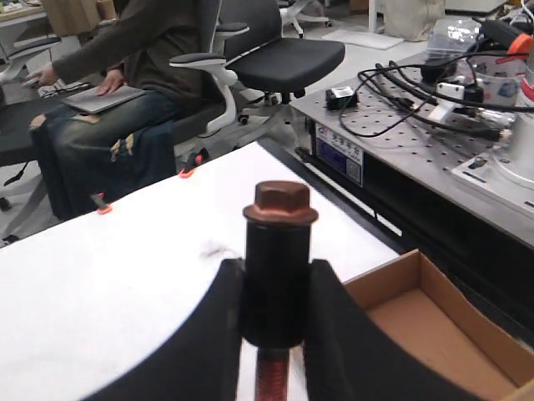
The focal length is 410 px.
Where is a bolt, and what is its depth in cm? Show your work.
Pixel: (282, 200)
Opposite edges: (280, 181), (280, 223)
Span in the image = 223 - 181 = 42 px
Real span: about 1.2 cm
Distance from the camera = focal length * real span / span in the image = 410 * 1.2 / 42 = 11.7 cm
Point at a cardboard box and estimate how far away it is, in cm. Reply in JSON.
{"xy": [71, 17], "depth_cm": 207.2}
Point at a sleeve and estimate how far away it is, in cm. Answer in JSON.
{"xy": [138, 27], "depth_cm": 128.4}
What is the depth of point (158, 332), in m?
0.432
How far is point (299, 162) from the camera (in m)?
0.692
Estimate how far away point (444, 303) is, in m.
0.401
